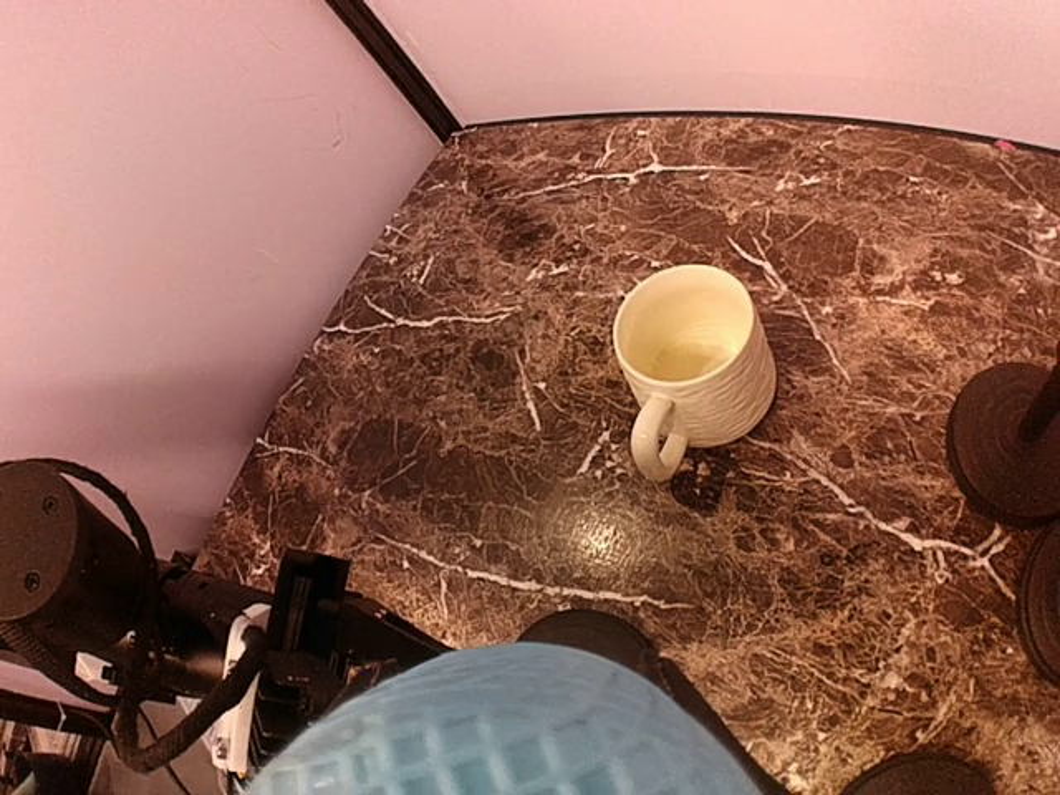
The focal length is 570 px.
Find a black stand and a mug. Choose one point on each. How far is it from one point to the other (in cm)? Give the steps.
Black stand: pixel (1002, 429), depth ≈ 25.8 cm
Mug: pixel (693, 355), depth ≈ 38.1 cm
Offset in the image plane ≈ 18.2 cm
Depth offset = 38.1 − 25.8 = 12.3 cm
Distance = √(offset in the image plane² + depth offset²) = √(18.2² + 12.3²) = 22.0 cm
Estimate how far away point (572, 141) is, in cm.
61.5
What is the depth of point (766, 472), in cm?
34.9
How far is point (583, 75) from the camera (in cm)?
59.6
